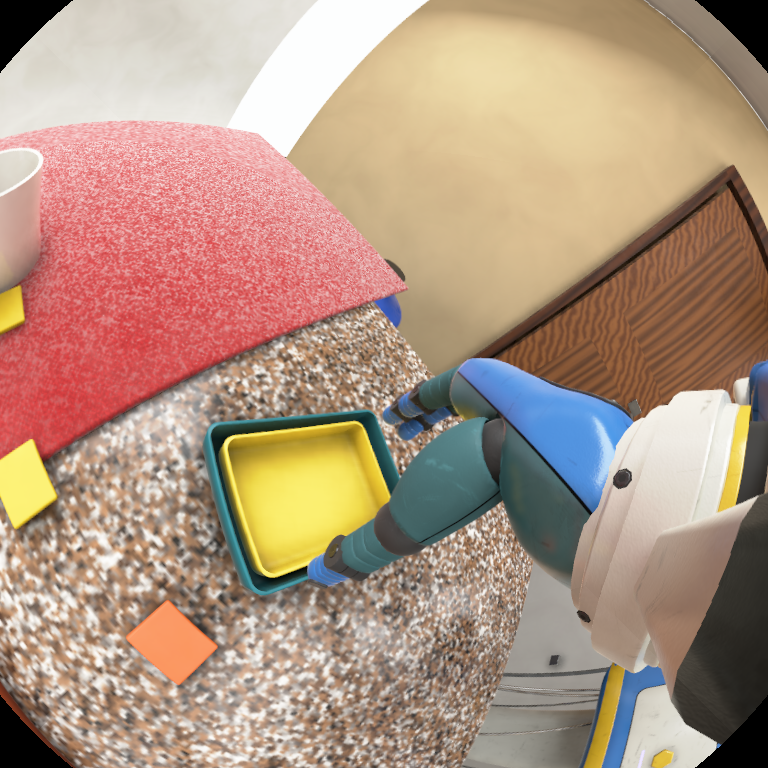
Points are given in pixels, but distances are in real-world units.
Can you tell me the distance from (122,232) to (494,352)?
4.394 feet

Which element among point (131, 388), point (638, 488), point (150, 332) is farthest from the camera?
point (150, 332)

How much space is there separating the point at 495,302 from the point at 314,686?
54.69 inches

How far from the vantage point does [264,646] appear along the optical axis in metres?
0.139

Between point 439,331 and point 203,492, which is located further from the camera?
point 439,331

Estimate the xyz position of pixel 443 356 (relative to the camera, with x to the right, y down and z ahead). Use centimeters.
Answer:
(30.4, -14.0, 149.6)

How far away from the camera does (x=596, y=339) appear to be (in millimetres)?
1015

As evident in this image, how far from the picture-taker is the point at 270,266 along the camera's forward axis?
32.5 cm

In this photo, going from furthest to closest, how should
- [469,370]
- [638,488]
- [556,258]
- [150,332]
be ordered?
[556,258], [150,332], [469,370], [638,488]

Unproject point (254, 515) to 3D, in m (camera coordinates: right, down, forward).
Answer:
(-0.093, 0.095, 0.187)

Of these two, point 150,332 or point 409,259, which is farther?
point 409,259

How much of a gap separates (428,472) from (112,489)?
20.2 centimetres

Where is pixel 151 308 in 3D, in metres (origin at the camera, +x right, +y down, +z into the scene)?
(-0.203, -0.066, 0.199)

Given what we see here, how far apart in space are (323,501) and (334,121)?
1.820m

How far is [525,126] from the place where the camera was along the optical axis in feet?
2.725

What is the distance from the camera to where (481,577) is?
0.304m

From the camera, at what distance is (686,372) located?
0.823 m

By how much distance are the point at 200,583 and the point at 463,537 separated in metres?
0.289

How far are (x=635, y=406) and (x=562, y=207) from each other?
3.041 ft

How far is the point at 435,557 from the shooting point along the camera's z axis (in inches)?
10.99

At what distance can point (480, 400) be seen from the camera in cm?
9.9

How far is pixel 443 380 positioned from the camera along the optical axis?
0.486 ft

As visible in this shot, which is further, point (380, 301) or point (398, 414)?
point (380, 301)
